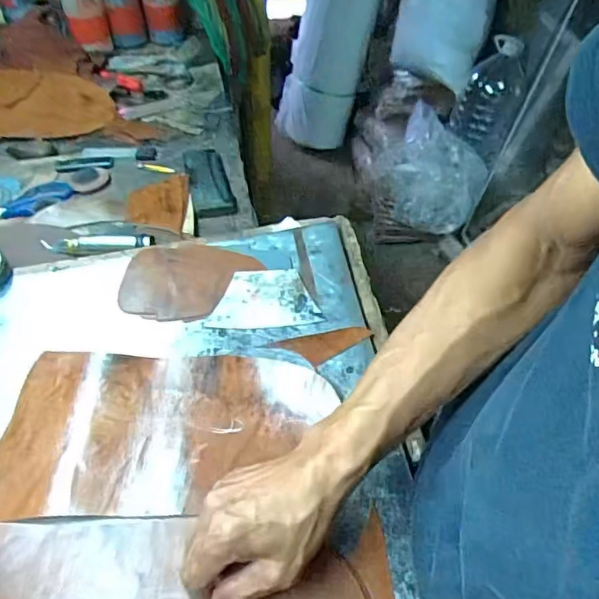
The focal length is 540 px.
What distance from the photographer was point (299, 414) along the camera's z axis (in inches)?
18.97

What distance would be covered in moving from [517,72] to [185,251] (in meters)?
1.461

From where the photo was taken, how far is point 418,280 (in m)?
1.881

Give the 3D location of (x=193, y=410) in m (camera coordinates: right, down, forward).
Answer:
(-0.097, 0.102, 0.495)

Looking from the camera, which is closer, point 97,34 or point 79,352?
point 79,352

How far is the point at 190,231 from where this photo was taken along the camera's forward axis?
0.685 metres

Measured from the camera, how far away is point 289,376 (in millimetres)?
503

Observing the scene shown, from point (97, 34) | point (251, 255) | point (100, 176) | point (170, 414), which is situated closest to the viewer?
point (170, 414)

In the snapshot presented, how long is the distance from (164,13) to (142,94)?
0.706ft

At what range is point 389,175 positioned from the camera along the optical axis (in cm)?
179.1

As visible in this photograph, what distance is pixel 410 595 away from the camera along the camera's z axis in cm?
39.4

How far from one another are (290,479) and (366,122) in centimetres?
206.5

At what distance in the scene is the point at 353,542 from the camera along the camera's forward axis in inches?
16.56

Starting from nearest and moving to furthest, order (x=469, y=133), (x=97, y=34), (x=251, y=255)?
(x=251, y=255) < (x=97, y=34) < (x=469, y=133)

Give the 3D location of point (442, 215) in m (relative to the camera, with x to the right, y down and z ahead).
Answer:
(0.469, -0.276, 1.760)

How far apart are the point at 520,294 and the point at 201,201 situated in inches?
18.50

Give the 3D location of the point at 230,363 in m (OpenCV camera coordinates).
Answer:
(-0.068, 0.062, 0.526)

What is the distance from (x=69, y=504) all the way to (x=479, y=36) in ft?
6.223

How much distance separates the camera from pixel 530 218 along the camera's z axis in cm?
34.6

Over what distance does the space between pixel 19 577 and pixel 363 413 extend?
0.288m

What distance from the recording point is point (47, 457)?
46.1cm

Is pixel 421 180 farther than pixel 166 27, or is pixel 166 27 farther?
pixel 421 180

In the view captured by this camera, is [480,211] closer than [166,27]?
No
